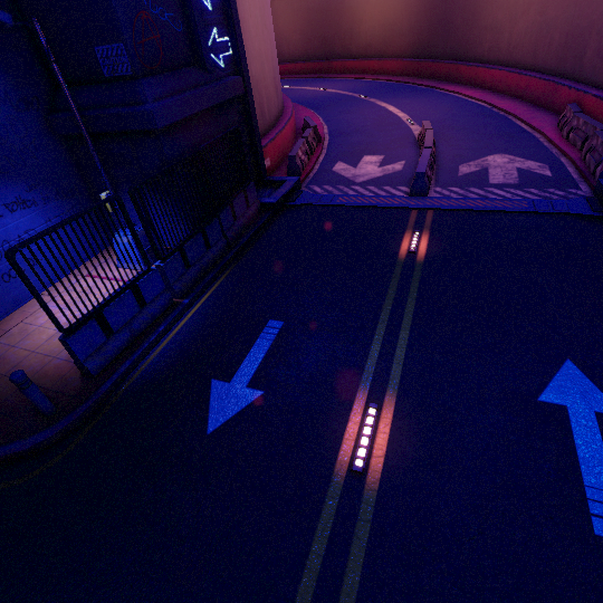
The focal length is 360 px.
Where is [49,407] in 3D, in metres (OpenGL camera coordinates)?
(-4.56, -1.91, -6.43)

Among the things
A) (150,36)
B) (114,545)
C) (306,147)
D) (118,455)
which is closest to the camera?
(114,545)

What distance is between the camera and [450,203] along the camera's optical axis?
37.8 ft

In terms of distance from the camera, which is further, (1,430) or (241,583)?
(1,430)

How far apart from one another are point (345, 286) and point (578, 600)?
21.0ft

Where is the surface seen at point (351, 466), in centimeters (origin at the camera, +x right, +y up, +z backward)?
(74, -245, -533)

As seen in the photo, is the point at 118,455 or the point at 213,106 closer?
the point at 118,455

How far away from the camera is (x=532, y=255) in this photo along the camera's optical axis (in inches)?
352

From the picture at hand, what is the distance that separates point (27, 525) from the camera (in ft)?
17.1

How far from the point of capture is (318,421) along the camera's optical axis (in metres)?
5.98

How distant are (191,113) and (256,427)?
8.16 m

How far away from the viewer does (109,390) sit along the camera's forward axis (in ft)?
22.7

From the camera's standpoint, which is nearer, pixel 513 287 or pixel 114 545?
pixel 114 545

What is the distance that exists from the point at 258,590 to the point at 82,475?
3400 millimetres

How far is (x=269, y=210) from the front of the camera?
1256 cm

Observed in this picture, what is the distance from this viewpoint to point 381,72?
35.2 meters

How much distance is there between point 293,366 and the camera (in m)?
6.99

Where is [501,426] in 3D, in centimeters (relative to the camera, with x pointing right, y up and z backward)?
(309, -192, -555)

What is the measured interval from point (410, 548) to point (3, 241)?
11.0m

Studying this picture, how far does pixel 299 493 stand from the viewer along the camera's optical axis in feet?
16.8

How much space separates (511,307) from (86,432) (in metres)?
8.65

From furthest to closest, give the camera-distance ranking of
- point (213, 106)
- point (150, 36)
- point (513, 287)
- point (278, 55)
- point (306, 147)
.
point (278, 55) > point (306, 147) > point (213, 106) > point (150, 36) > point (513, 287)

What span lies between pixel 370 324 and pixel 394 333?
562mm
